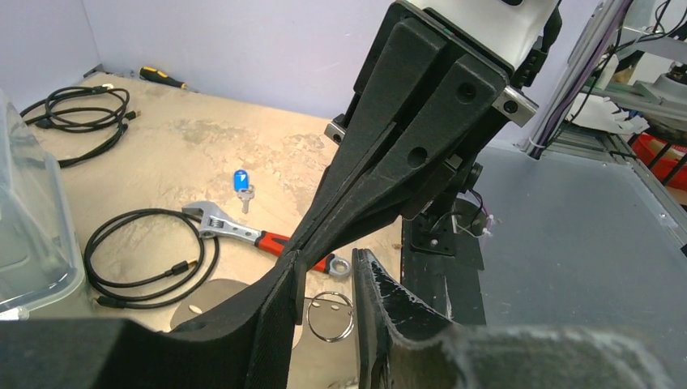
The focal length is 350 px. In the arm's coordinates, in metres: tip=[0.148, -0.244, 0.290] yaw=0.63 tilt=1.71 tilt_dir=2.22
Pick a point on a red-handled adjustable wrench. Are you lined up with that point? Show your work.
Red-handled adjustable wrench: at (218, 224)
Where the gripper would land, going straight down: below the picture
Offset right in the picture ≈ -0.142 m
Offset up in the picture ≈ 0.252 m
Picture right, in the arm's axes = (cos(yaw), sin(yaw)) = (cos(0.63), sin(0.63)) = (0.808, 0.589)
Picture up, in the arm's axes = (-sin(yaw), cos(yaw)) = (-0.589, 0.808)
Move = offset right × picture right + offset up × picture up = -0.142 × (0.808, 0.589) + 0.252 × (-0.589, 0.808) = (-0.263, 0.120) m
Goal = tip + move = (0.148, -0.244) + (-0.263, 0.120) = (-0.115, -0.124) m
Distance to move = √((-0.263)² + 0.120²) = 0.289 m
Lined up (within 0.02 m)? 0.289 ≥ 0.02, so no
